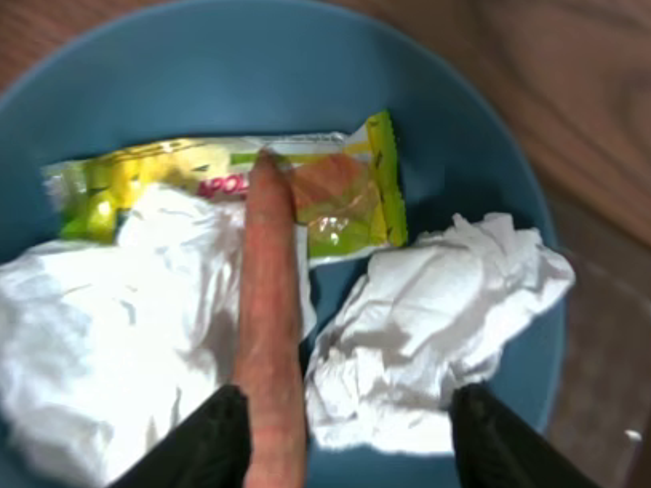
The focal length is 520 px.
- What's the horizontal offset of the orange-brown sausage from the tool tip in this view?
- Left by 2.5 cm.
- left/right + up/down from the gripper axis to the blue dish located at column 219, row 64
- Left by 4.5 cm / up by 4.3 cm.
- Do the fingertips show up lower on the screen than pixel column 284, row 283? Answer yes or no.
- Yes.
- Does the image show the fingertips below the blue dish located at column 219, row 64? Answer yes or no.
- Yes.
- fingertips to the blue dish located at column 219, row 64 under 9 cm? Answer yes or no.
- No.
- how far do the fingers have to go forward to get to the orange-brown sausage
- About 5.7 cm.
